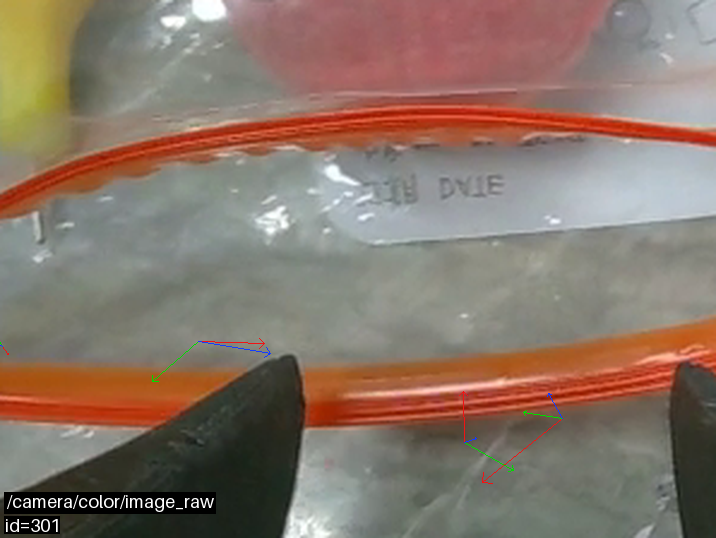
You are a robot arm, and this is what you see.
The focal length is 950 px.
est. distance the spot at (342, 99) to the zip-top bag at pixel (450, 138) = 3 centimeters
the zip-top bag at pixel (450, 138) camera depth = 19 centimeters
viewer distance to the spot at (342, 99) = 17 centimeters
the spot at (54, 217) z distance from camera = 21 centimeters
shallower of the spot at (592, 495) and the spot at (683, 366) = The spot at (683, 366)
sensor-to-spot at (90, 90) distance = 21 centimeters
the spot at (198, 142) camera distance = 20 centimeters
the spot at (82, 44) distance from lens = 21 centimeters
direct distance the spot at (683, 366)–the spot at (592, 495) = 4 centimeters
